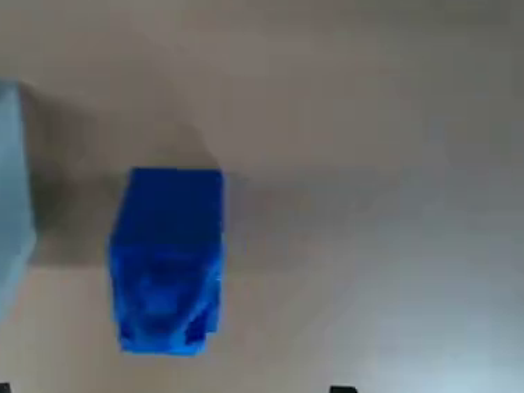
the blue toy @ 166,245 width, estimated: 4.4 centimeters
